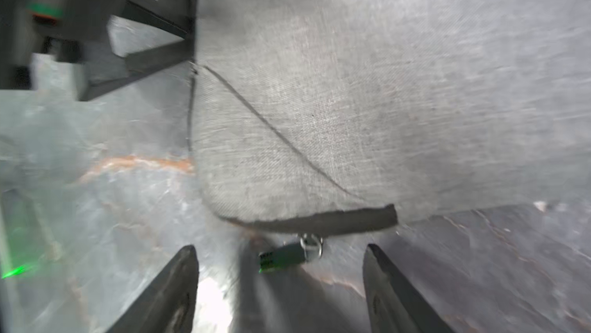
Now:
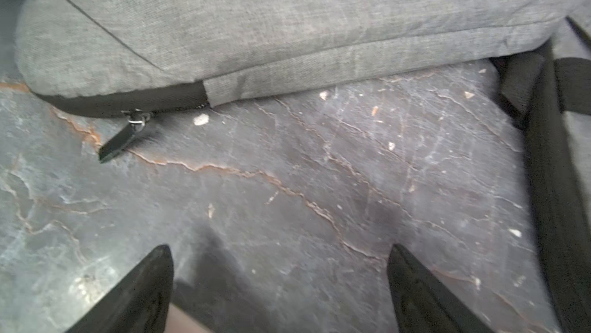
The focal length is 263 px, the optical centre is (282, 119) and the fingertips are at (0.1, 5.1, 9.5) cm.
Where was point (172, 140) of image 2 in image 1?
[337, 251]
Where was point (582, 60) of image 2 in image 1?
out of view
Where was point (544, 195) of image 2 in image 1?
out of view
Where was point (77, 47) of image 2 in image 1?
[255, 163]
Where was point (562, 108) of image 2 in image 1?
out of view
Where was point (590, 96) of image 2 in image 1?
out of view
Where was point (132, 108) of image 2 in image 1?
[308, 233]
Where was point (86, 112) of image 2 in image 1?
[257, 227]
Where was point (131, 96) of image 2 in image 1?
[310, 221]
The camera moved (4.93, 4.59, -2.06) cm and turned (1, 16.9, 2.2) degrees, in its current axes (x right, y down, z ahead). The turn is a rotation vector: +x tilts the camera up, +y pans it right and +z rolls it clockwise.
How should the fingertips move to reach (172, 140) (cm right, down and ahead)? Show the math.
In image 1: (337, 251)
Lens distortion: small
Corrected for the turn = (337, 251) rotated by (-1, -16.9, -2.2) degrees = (264, 253)
Parallax in y = 253 - 140 = 113 px
Pixels from centre = 253 - 119 = 134 px
Depth = (focal length * move down - pixels from centre * move ahead) / parallax = (263 * 4.59 - 134 * (-2.06)) / 113 = (1207.17 - (-276.04)) / 113 = 1483.21 / 113 = 13.1 cm
Right of the camera = (x - centre x) * depth / focal length = (172 - 282) * 13.1 / 263 = -5.5 cm
Down from the camera = (y - centre y) * depth / focal length = (140 - 119) * 13.1 / 263 = 1.0 cm
From the fingertips = (right, down, depth) - fingertips = (-5.5, 1.0, 13.1) - (0.1, 5.1, 9.5) = (-5.6, -4.1, 3.6) cm
Between the fingers? no
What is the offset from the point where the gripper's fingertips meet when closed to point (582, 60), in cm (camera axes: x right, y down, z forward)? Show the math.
In image 1: out of view, so can't triangulate
Depth by eye: about 15.6 cm
Right of the camera: about 17.9 cm
Down from the camera: about -3.3 cm
From the fingertips = (right, down, depth) - fingertips = (17.9, -3.3, 15.6) - (0.1, 5.1, 9.5) = (17.8, -8.4, 6.1) cm
Between the fingers? no
